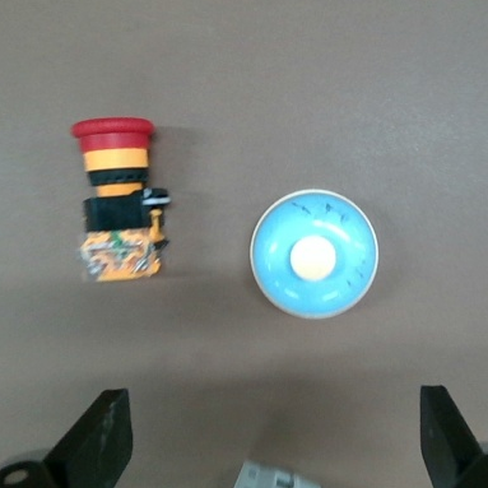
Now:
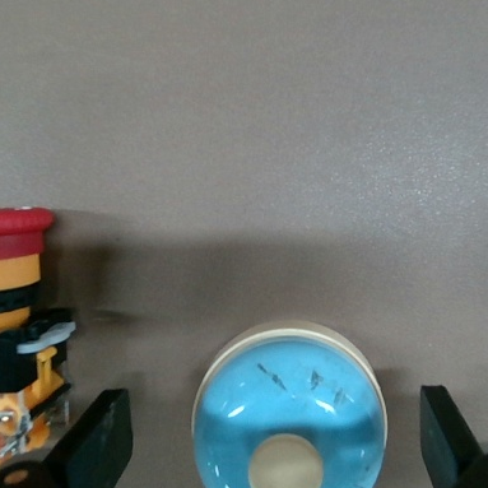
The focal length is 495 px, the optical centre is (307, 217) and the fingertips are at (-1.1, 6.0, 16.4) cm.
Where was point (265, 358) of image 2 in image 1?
[298, 200]
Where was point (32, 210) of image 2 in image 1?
[142, 119]
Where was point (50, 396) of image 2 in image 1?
[159, 241]
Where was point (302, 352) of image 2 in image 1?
[321, 197]
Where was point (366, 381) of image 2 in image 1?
[362, 215]
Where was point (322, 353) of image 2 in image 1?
[335, 199]
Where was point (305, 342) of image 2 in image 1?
[323, 193]
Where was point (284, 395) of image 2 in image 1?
[310, 217]
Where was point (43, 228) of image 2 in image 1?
[149, 133]
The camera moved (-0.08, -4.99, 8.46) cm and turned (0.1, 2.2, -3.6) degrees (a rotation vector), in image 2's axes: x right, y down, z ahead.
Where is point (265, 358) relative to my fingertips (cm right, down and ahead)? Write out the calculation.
Same point in image 1: (298, 200)
Lens distortion: small
Without the rotation = (298, 200) rotated by (-0.1, -2.2, 3.6) degrees = (280, 200)
Disparity in y = 200 − 358 = -158 px
Pixels from centre = 200 − 217 = -17 px
Depth = (focal length × move down − pixels from centre × move ahead) ÷ disparity = (495 × (-4.99) − (-17) × 8.46) ÷ (-158) = (-2470.05 − (-143.82)) ÷ (-158) = -2326.23 ÷ (-158) = 14.7 cm
Right of the camera = (x − centre x) × depth ÷ focal length = (265 − 307) × 14.7 ÷ 495 = -1.2 cm
Down from the camera = (y − centre y) × depth ÷ focal length = (358 − 217) × 14.7 ÷ 495 = 4.2 cm
Offset = (right, down, depth) − fingertips = (-1.2, 4.2, 14.7) − (-1.1, 6.0, 16.4) = (-0.1, -1.8, -1.7) cm
Is that point where the fingertips would close? no
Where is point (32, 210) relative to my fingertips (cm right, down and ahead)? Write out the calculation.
Same point in image 1: (142, 119)
Lens distortion: small
Without the rotation = (142, 119) rotated by (-0.1, -2.2, 3.6) degrees = (127, 108)
Disparity in y = 108 − 210 = -102 px
Pixels from centre = 108 − 217 = -109 px
Depth = (focal length × move down − pixels from centre × move ahead) ÷ disparity = (495 × (-4.99) − (-109) × 8.46) ÷ (-102) = (-2470.05 − (-922.14)) ÷ (-102) = -1547.91 ÷ (-102) = 15.2 cm
Right of the camera = (x − centre x) × depth ÷ focal length = (32 − 307) × 15.2 ÷ 495 = -8.4 cm
Down from the camera = (y − centre y) × depth ÷ focal length = (210 − 217) × 15.2 ÷ 495 = -0.2 cm
Offset = (right, down, depth) − fingertips = (-8.4, -0.2, 15.2) − (-1.1, 6.0, 16.4) = (-7.3, -6.2, -1.2) cm
Is that point where the fingertips would close? no
